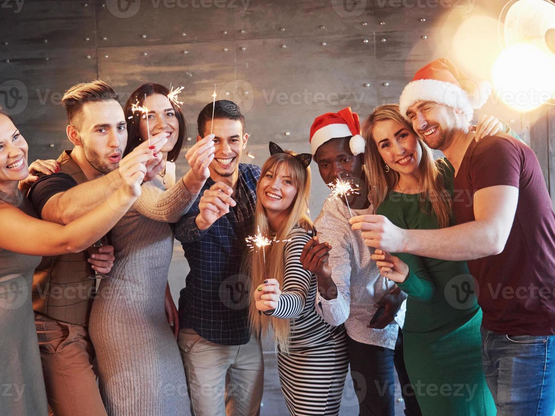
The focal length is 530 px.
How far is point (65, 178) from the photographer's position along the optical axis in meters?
1.97

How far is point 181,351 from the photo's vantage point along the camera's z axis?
238 cm

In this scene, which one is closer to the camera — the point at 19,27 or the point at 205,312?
the point at 205,312

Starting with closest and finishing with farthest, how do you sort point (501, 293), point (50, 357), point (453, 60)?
1. point (501, 293)
2. point (50, 357)
3. point (453, 60)

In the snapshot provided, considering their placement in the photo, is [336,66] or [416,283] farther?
[336,66]

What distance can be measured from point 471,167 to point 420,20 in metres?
2.59

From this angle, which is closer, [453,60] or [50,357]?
[50,357]

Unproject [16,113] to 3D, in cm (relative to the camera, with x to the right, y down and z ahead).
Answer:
(-200, -73, 404)

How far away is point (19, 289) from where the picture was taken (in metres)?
1.86

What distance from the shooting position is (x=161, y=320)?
2187mm

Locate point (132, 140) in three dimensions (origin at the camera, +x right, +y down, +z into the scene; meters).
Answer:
(-0.63, -0.29, 2.29)

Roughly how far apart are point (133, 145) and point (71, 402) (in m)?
1.06

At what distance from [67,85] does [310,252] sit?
2.93 m

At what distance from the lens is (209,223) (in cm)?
201

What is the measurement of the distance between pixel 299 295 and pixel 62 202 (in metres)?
0.94

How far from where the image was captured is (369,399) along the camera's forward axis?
2209 mm

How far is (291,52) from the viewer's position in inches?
157

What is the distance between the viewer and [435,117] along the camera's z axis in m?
1.92

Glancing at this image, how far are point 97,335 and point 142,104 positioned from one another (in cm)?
100

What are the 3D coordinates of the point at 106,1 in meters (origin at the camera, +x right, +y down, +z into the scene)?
(-1.29, -1.56, 4.00)

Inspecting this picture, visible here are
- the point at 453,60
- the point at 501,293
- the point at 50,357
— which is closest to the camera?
the point at 501,293

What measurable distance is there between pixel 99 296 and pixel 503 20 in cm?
203

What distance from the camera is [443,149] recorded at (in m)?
1.92
